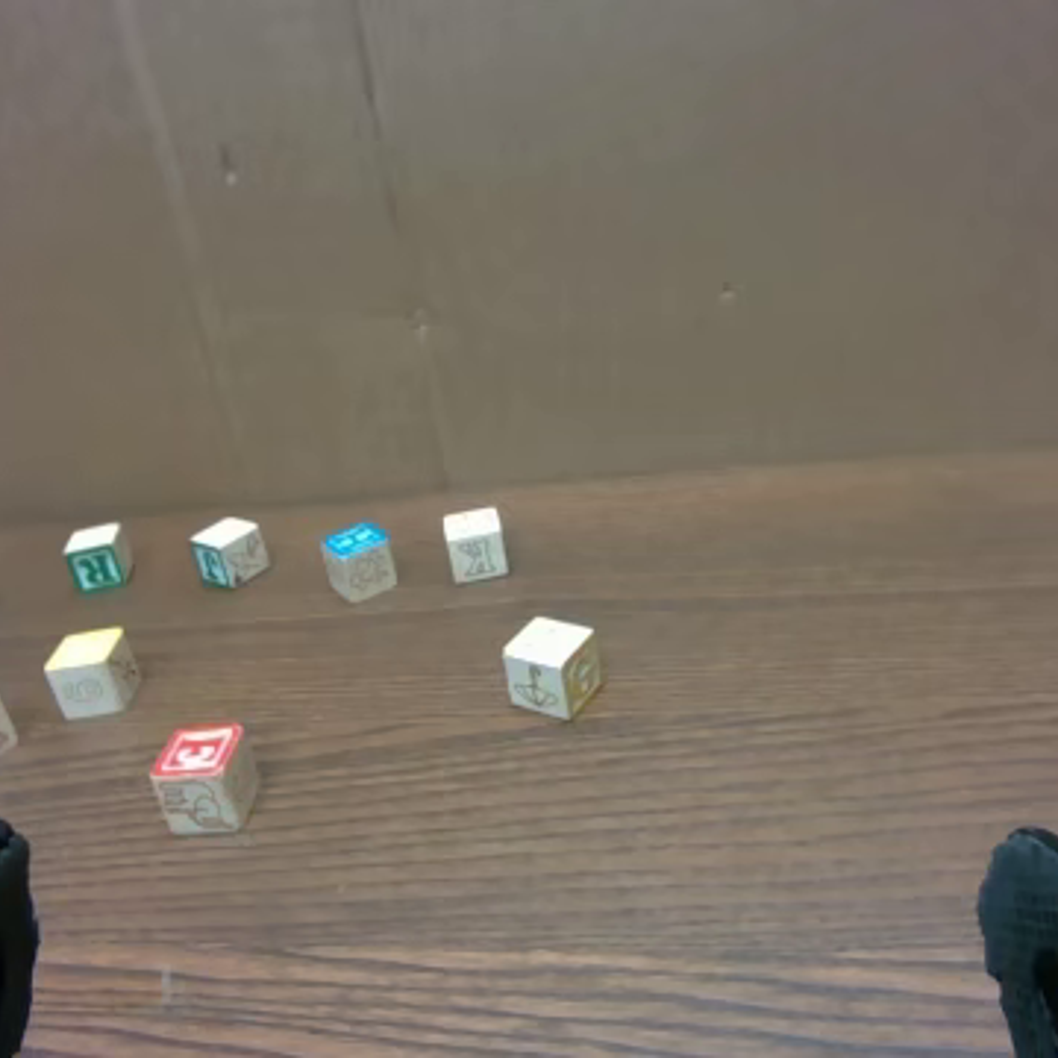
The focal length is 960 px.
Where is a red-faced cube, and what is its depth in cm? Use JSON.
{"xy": [207, 765], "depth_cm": 36.8}
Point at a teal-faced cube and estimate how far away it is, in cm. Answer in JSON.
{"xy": [98, 548], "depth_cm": 57.8}
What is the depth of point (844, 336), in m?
0.574
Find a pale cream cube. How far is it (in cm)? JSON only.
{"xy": [553, 662], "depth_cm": 39.7}
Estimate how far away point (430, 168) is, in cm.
56.6
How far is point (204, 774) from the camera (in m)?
0.364
